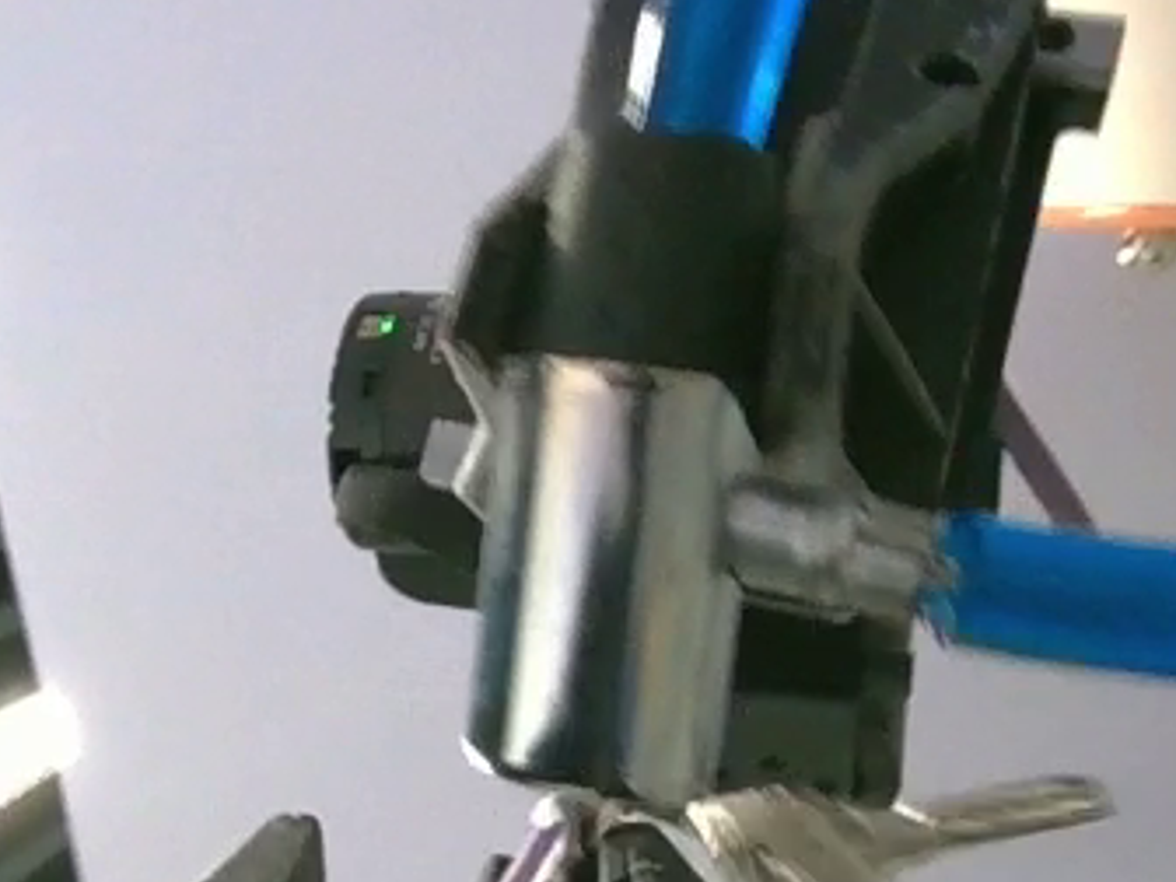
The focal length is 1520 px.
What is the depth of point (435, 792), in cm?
94.7
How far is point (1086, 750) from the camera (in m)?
0.795
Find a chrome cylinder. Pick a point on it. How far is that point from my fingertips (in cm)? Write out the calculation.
Where the fingertips would meet: at (465, 845), depth ≈ 14.9 cm
Chrome cylinder: at (624, 442), depth ≈ 13.2 cm
Ahead = object depth − fingertip depth = 13.2 − 14.9 = -1.7 cm
Right of the fingertips ≈ 1.4 cm
Down from the fingertips ≈ -3.7 cm
Total distance = √(ahead² + right² + down²) = √((-1.7)² + 1.4² + (-3.7)²) = 4.3 cm
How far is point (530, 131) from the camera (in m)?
0.762
